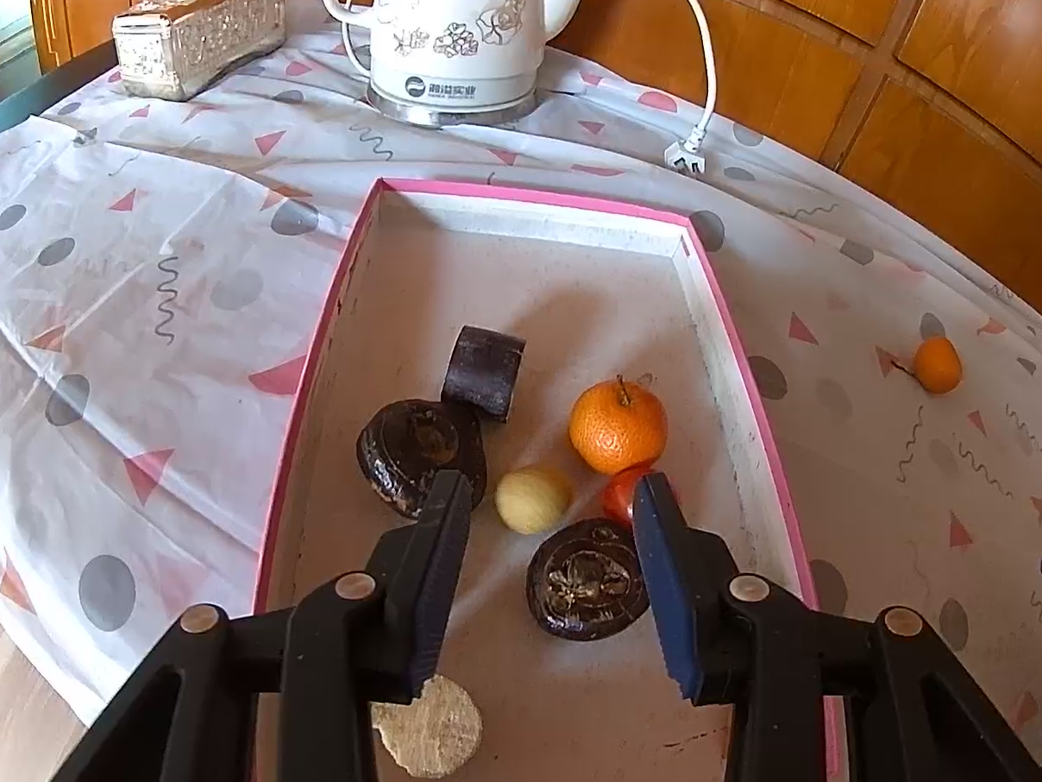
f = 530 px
The silver tissue box at (x=200, y=33) should sit in the middle of the final image. Adding canvas is not allowed, only trimming: which side, left or right?
A: right B: left
A
After a horizontal mirror of the image, is the pale disc found to the left or right of the small orange at (x=938, y=365)?
A: right B: left
A
The arm nudges the white ceramic kettle directly toward the small orange at (x=938, y=365). In which image direction does the white ceramic kettle move, right or left?
A: right B: left
A
Measuring x from the photo's centre, increasing to the right, is the pink-rimmed tray at (x=760, y=425)'s horizontal error negative or positive?
A: positive B: negative
A
Would a stick that only spans the distance from the camera to the pale disc be long enough to touch the pale yellow fruit at (x=531, y=501) from the camera?
A: no B: yes
A
